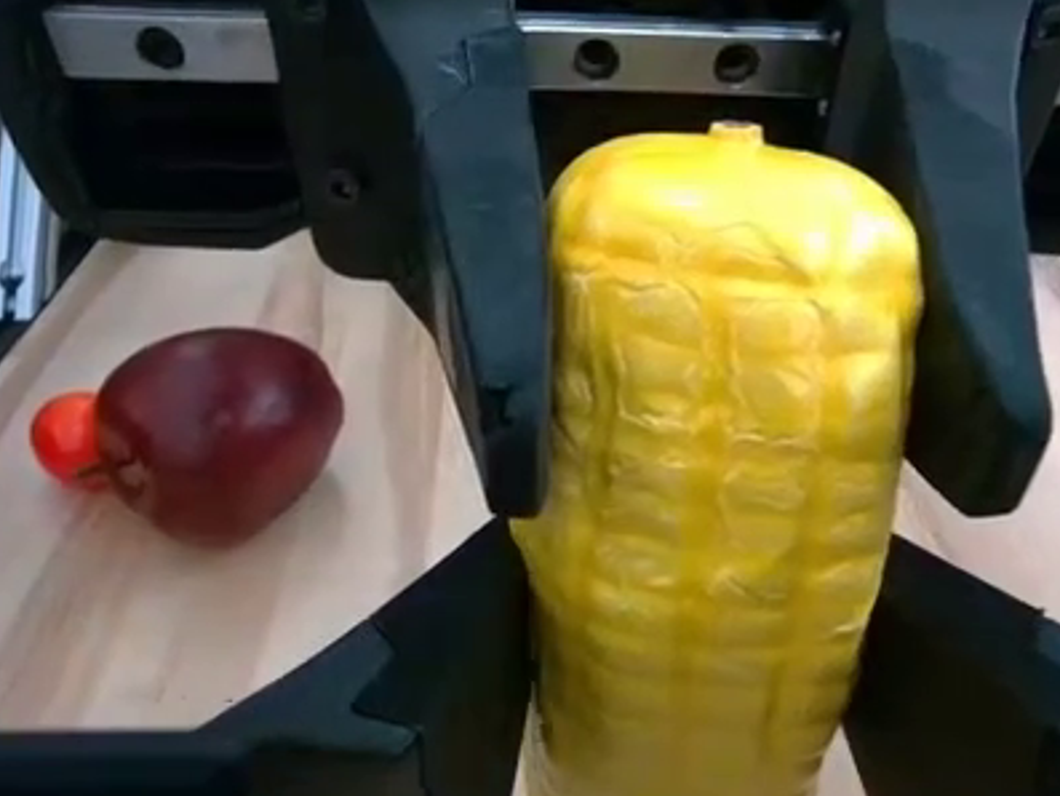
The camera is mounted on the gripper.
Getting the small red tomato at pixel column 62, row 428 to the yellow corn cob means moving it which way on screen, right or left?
Right.
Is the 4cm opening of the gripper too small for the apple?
Yes.
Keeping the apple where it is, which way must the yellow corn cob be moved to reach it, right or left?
Left.
